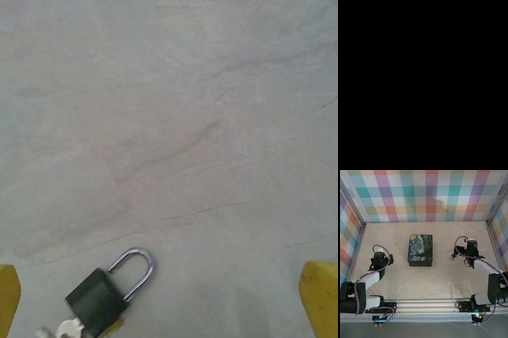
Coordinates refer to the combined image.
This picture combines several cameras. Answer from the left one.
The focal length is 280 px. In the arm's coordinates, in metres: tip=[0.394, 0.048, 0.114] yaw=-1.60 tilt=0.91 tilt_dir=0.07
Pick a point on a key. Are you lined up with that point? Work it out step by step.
Key: pixel (68, 331)
Spot straight below the gripper: (177, 291)
Gap right in the image: about -0.070 m
Gap up in the image: about -0.024 m
Image right, in the arm's axes = (cos(yaw), sin(yaw)) = (cos(-1.60), sin(-1.60)) = (-0.029, -1.000)
Image up, in the arm's axes = (-sin(yaw), cos(yaw)) = (1.000, -0.029)
Move = gap right * image right + gap up * image up = -0.070 * (-0.029, -1.000) + (-0.024) * (1.000, -0.029) = (-0.022, 0.071) m
Goal = tip + move = (0.394, 0.048) + (-0.022, 0.071) = (0.372, 0.119) m
Length of the move = sqrt((-0.022)^2 + 0.071^2) = 0.074 m
Lined up (within 0.02 m)? 0.074 >= 0.02, so no
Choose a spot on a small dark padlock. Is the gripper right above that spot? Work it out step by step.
Small dark padlock: pixel (94, 302)
Spot straight below the gripper: (177, 291)
Gap right in the image: about -0.050 m
Gap up in the image: about -0.007 m
Image right, in the arm's axes = (cos(yaw), sin(yaw)) = (cos(-1.60), sin(-1.60)) = (-0.029, -1.000)
Image up, in the arm's axes = (-sin(yaw), cos(yaw)) = (1.000, -0.029)
Move = gap right * image right + gap up * image up = -0.050 * (-0.029, -1.000) + (-0.007) * (1.000, -0.029) = (-0.006, 0.050) m
Goal = tip + move = (0.394, 0.048) + (-0.006, 0.050) = (0.388, 0.098) m
Length of the move = sqrt((-0.006)^2 + 0.050^2) = 0.050 m
Lined up (within 0.02 m)? 0.050 >= 0.02, so no
